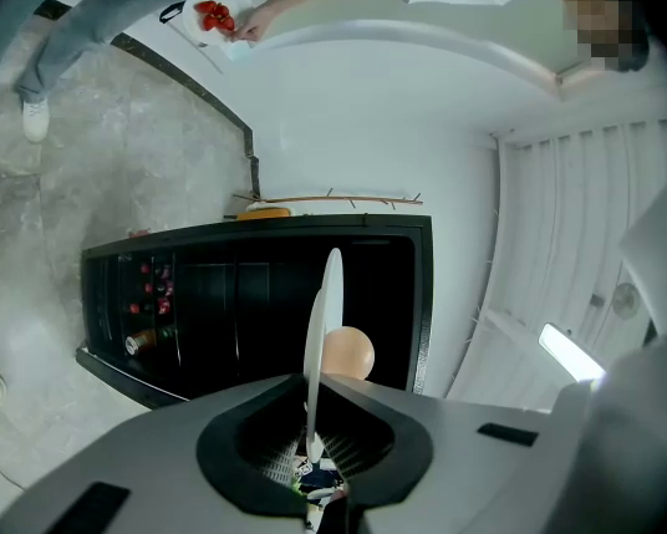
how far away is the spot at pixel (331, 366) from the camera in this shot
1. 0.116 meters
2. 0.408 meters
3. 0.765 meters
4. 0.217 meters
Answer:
1.
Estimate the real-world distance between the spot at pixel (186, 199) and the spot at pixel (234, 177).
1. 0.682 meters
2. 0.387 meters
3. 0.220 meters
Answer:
1.
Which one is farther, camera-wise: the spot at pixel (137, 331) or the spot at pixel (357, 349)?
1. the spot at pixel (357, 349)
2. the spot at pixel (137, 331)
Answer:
2.
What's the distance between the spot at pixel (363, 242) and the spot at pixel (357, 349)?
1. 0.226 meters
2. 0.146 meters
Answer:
1.
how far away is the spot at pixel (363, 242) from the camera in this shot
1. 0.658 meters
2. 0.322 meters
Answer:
2.
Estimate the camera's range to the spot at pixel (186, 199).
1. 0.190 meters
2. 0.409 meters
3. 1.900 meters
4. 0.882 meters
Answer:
4.
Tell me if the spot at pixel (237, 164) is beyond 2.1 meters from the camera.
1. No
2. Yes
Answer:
1.
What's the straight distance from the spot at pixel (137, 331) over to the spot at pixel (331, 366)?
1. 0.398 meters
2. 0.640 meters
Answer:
2.
